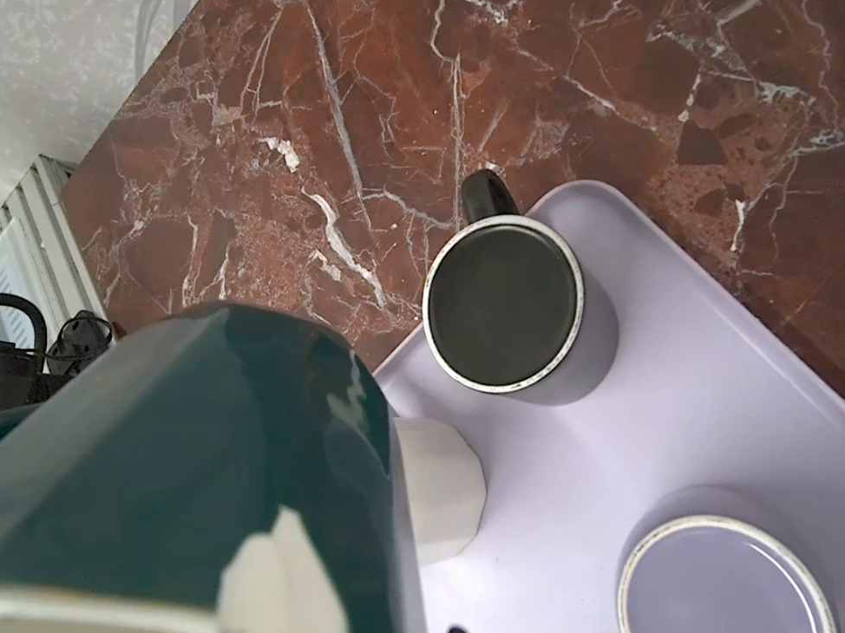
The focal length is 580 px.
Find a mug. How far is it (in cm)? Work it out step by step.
Position in the image: (519, 318)
Opposite edges: (445, 370), (567, 245)
Size in pixels = sqrt((567 - 445)^2 + (370 - 245)^2) = 175 px
Real size: about 7.9 cm
Depth = focal length * real size / size in pixels = 580 * 7.9 / 175 = 26.2 cm
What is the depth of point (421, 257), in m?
0.41
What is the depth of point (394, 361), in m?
0.40
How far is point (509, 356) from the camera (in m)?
0.27
